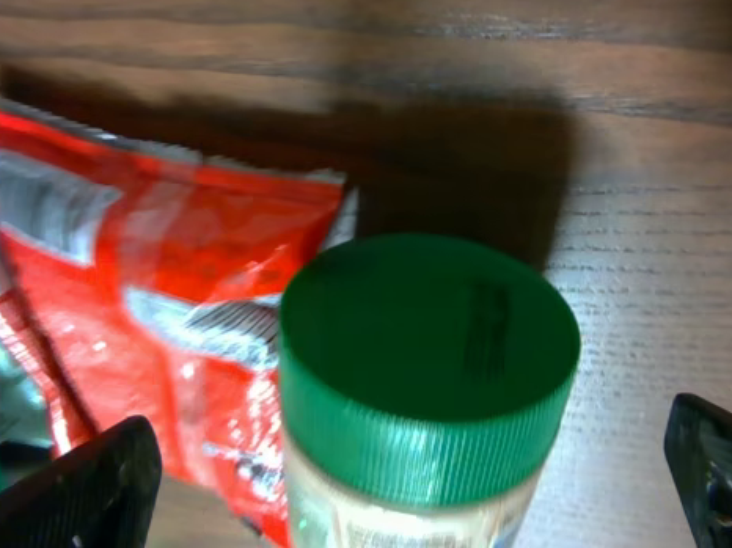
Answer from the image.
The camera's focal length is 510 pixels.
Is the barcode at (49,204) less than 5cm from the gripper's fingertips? no
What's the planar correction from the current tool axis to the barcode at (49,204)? left: 9.0cm and up: 3.1cm
